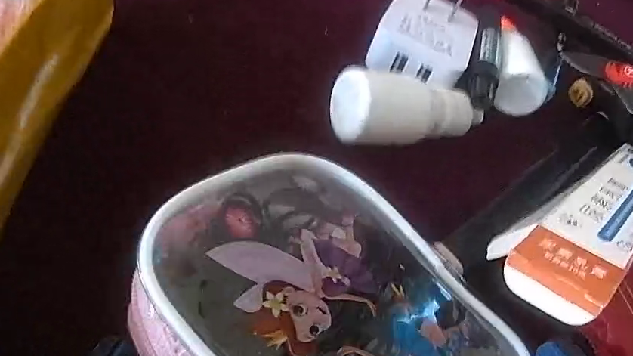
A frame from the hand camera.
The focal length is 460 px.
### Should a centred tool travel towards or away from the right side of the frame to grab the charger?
towards

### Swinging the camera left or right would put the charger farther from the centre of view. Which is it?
left

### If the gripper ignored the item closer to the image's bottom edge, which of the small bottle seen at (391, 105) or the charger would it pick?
the charger

